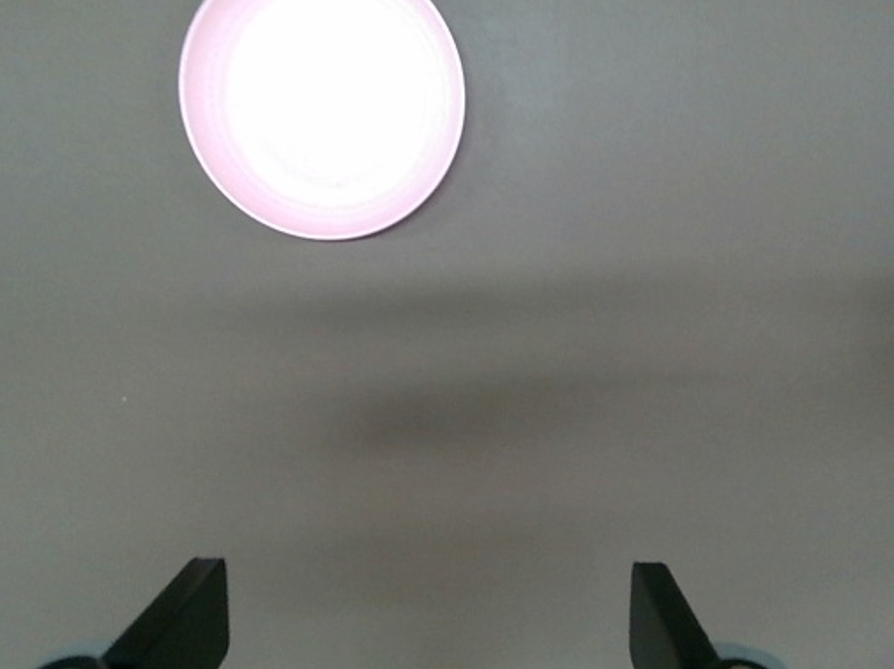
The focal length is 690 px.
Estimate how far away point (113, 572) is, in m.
0.573
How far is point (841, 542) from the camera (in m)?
0.584
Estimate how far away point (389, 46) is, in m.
0.482
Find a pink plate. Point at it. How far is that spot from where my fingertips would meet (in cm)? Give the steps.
Where the fingertips would meet: at (432, 575), depth ≈ 16.4 cm
Pink plate: at (322, 89), depth ≈ 48.7 cm
Forward = object depth - fingertip depth = 48.7 - 16.4 = 32.3 cm
Right of the fingertips ≈ -9.9 cm
Down from the fingertips ≈ -22.5 cm
Total distance = √(forward² + right² + down²) = √(32.3² + (-9.9)² + (-22.5)²) = 40.6 cm
